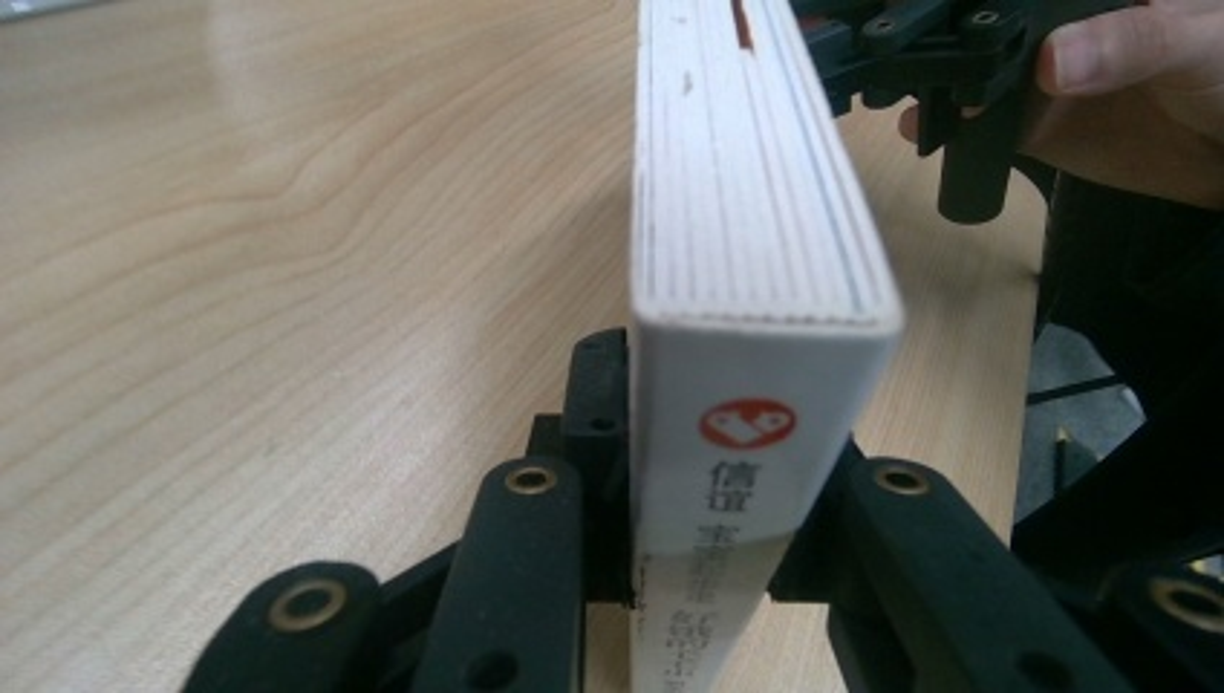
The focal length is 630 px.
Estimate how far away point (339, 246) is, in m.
0.183
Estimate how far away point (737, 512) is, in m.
0.067
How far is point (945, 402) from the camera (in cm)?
24.5
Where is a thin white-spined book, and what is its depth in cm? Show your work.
Pixel: (766, 307)
Opposite edges: (633, 346), (893, 346)
Apparent size = 893 − 633 = 260 px
Real size ≈ 2.0 cm
Depth = focal length × real size ÷ apparent size = 630 × 2.0 ÷ 260 = 4.8 cm
